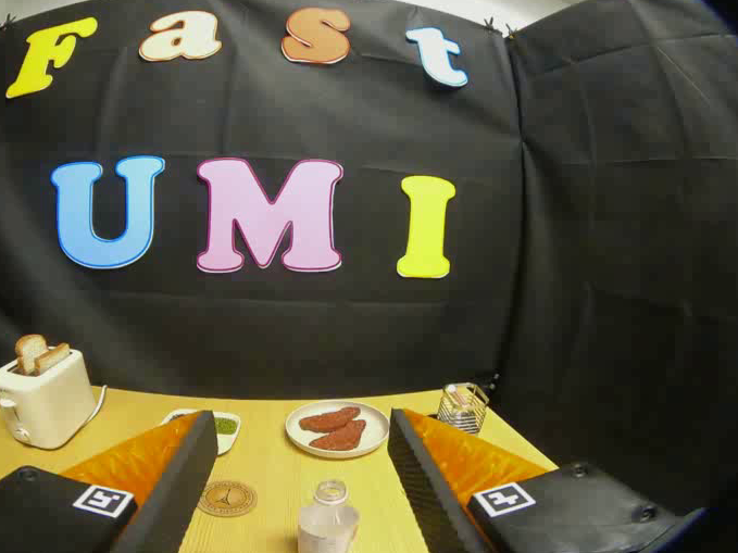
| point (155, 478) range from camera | 76 mm. |
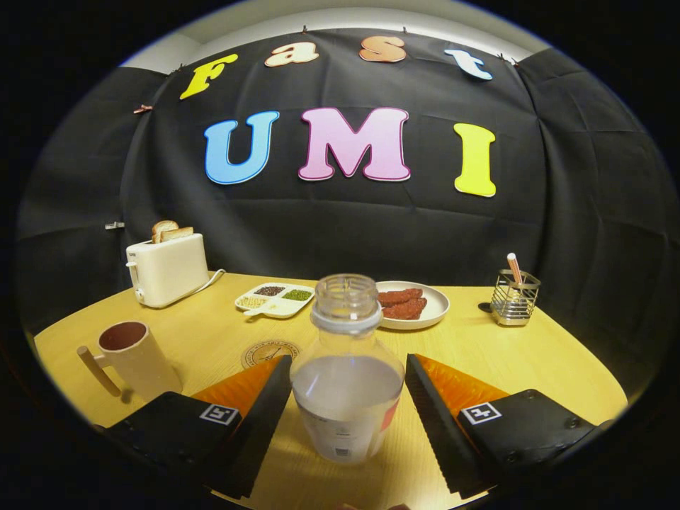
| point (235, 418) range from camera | 62 mm. |
